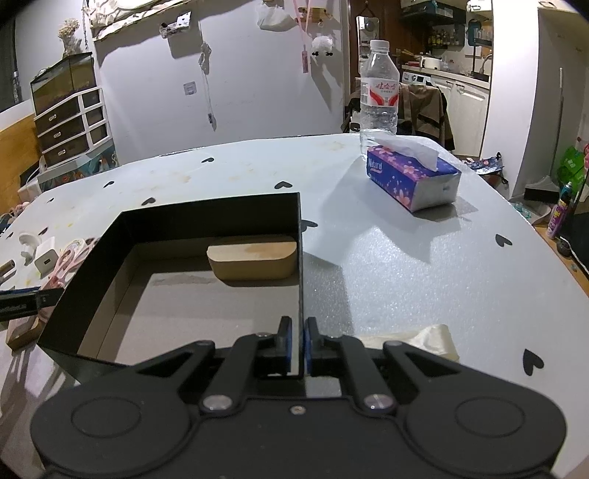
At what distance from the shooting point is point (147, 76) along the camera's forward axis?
0.894m

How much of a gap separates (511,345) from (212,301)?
276 mm

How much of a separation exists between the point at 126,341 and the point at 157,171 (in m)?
0.442

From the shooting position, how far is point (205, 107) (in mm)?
1035

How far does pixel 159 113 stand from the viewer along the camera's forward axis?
1.024 m

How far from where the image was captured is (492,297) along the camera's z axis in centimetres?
22.1

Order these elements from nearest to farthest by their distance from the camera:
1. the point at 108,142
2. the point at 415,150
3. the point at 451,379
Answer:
the point at 451,379 < the point at 415,150 < the point at 108,142

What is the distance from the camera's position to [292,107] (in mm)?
1066

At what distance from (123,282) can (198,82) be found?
1083mm

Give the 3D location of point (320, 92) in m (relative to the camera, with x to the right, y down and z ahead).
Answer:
(0.084, -0.701, 1.026)

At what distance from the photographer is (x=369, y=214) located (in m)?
0.339

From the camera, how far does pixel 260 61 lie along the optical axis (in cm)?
92.1

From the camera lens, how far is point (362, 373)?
0.066 meters

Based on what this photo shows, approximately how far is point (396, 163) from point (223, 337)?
0.295 metres

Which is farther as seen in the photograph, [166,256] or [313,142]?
[313,142]

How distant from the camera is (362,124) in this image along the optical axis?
44.8 cm

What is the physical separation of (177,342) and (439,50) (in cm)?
355.1

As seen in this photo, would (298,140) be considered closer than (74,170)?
Yes

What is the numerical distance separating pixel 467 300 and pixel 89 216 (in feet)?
1.975

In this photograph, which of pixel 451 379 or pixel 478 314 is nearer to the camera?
pixel 451 379

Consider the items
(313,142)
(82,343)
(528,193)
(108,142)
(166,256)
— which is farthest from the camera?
(528,193)

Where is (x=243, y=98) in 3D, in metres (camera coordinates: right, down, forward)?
(-0.245, -0.679, 1.026)

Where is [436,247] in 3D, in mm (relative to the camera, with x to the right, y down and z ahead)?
(153, -10, 283)
